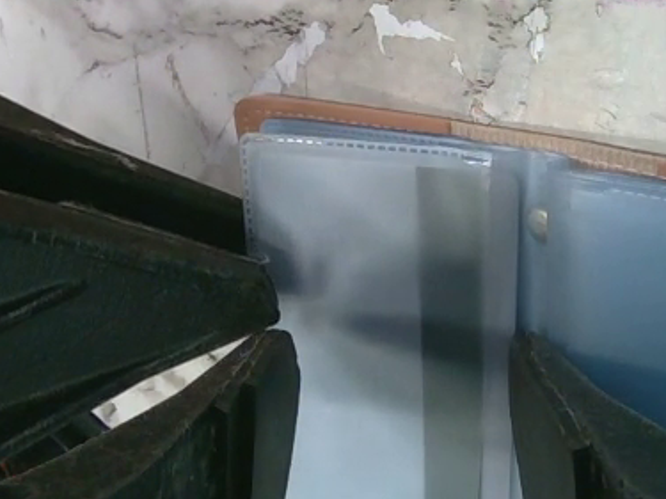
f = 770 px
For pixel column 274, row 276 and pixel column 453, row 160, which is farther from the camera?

pixel column 274, row 276

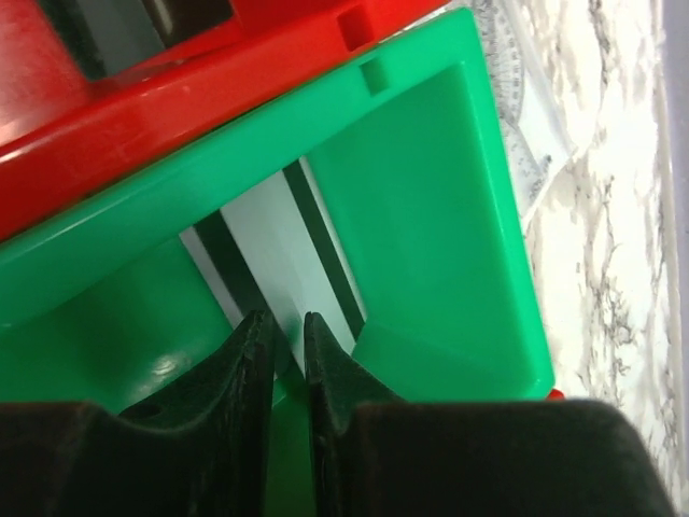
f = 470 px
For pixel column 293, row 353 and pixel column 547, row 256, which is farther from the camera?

pixel column 547, row 256

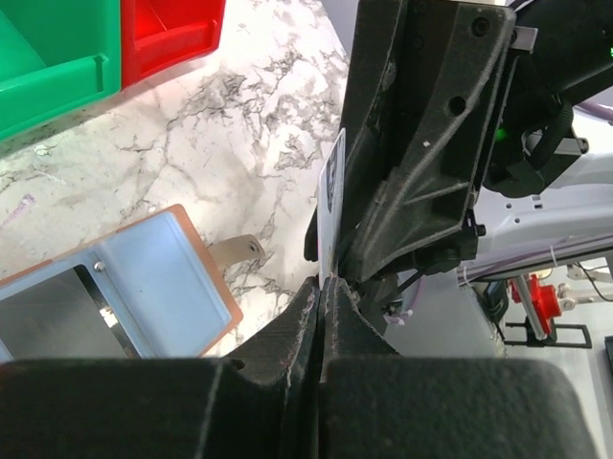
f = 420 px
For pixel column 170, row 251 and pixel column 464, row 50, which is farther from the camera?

pixel column 170, row 251

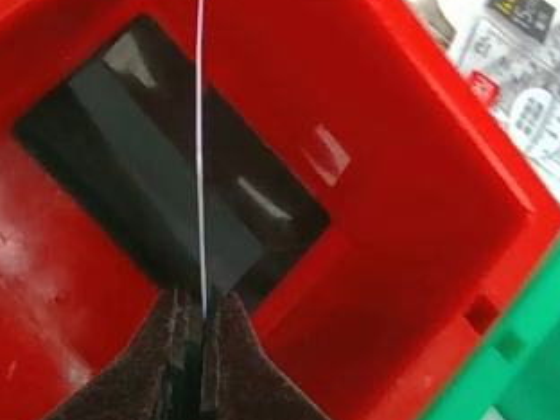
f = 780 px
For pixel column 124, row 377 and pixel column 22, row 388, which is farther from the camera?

pixel column 22, row 388

